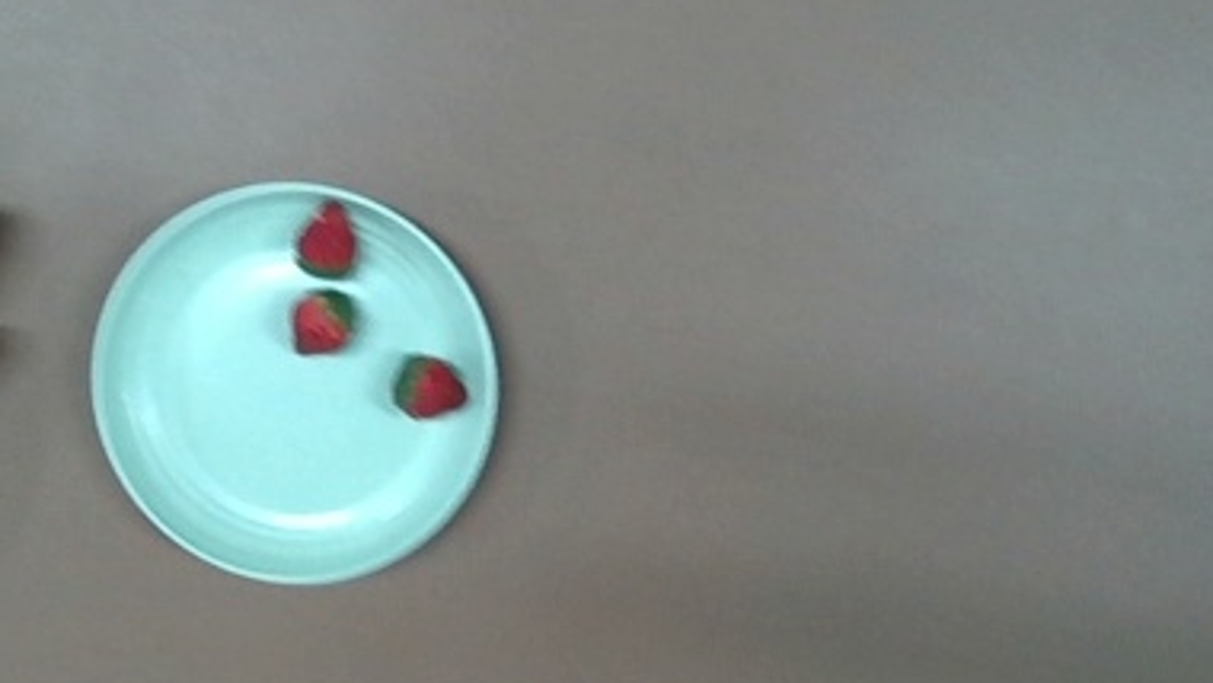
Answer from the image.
What distance is the berries at pixel 330,244 from the camera at?
A) 1.119 m
B) 0.315 m
C) 0.594 m
D) 2.109 m
C
width of the plate at pixel 247,448?
A) 0.052 m
B) 0.026 m
C) 0.205 m
D) 0.103 m
C
Estimate how far the berries at pixel 330,244 lies from the plate at pixel 247,448 in the physical scene.
A) 0.203 m
B) 0.118 m
B
